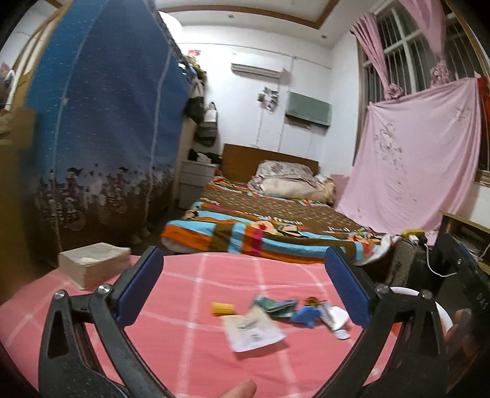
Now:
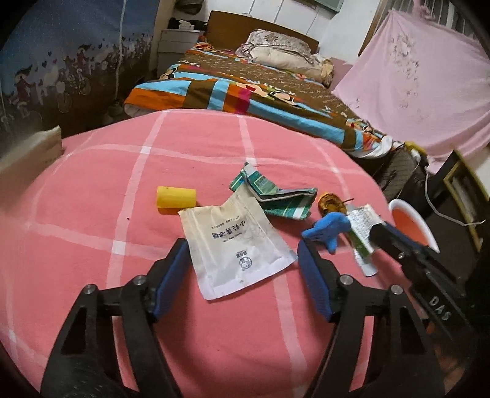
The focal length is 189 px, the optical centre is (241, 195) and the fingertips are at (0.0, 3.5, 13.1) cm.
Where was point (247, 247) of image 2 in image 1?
[258, 332]
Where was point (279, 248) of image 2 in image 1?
[275, 332]
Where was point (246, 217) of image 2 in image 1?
[258, 319]
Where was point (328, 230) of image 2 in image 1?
[304, 315]
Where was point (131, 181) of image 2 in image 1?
[193, 296]
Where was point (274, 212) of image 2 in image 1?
[274, 316]
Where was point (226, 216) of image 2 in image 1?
[247, 319]
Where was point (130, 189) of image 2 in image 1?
[193, 300]
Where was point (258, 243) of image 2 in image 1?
[264, 330]
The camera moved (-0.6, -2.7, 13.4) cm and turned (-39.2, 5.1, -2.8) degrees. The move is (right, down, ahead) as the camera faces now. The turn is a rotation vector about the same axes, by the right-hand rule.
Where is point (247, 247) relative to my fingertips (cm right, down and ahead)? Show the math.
Same point in image 1: (258, 332)
Lens distortion: too large to triangulate
Estimated depth ≈ 11.6 cm
Right of the camera = (x − centre x) × depth ÷ focal length = (247 − 241) × 11.6 ÷ 189 = 0.4 cm
Down from the camera = (y − centre y) × depth ÷ focal length = (247 − 195) × 11.6 ÷ 189 = 3.2 cm
From the fingertips = (right, down, depth) − fingertips = (0.4, 3.2, 11.6) − (0.0, 3.5, 13.1) = (0.4, -0.3, -1.5) cm
Between the fingers? yes
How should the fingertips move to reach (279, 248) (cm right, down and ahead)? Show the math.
Same point in image 1: (275, 332)
Lens distortion: too large to triangulate
Estimated depth ≈ 12.0 cm
Right of the camera ≈ 2.5 cm
Down from the camera ≈ 3.5 cm
From the fingertips = (right, down, depth) − fingertips = (2.5, 3.5, 12.0) − (0.0, 3.5, 13.1) = (2.5, 0.0, -1.1) cm
Between the fingers? maybe
